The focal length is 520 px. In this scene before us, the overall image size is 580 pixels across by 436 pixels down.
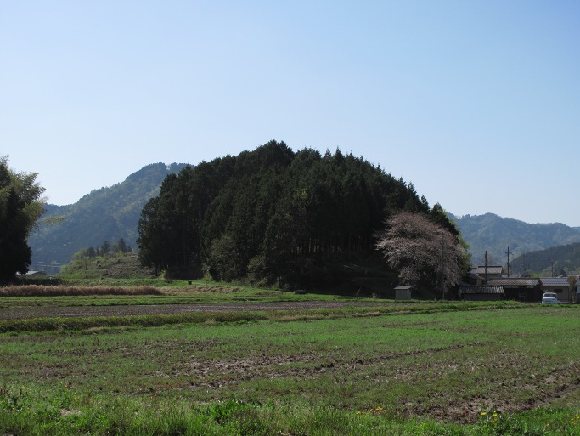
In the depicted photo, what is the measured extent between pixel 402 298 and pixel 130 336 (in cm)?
4818

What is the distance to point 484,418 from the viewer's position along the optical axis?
975 cm

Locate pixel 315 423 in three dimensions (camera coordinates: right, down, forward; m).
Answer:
(0.40, 3.20, 8.07)

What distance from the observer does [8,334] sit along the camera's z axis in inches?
964

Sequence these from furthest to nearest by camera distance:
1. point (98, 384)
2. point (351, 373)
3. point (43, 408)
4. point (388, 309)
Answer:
point (388, 309), point (351, 373), point (98, 384), point (43, 408)

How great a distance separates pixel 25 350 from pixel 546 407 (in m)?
17.3

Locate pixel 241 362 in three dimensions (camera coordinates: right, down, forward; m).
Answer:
(-1.62, 4.85, 17.38)

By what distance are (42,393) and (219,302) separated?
41.2 metres

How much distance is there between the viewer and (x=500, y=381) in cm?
1463

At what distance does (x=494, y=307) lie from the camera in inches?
2258

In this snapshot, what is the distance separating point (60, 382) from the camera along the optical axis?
13.1 meters

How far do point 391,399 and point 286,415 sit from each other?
14.5 feet

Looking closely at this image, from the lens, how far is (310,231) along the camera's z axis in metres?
74.9

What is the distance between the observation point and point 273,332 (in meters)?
27.0

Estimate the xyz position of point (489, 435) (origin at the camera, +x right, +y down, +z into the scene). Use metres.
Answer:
(3.32, 3.62, 8.64)

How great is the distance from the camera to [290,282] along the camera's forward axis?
74093 millimetres

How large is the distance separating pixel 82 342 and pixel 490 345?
687 inches

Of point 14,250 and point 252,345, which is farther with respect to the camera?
point 14,250

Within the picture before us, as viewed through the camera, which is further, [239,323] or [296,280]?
[296,280]

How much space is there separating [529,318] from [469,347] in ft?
69.6

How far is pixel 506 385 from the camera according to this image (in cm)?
1415

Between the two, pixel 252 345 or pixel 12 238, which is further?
pixel 12 238

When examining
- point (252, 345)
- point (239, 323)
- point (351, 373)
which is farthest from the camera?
point (239, 323)
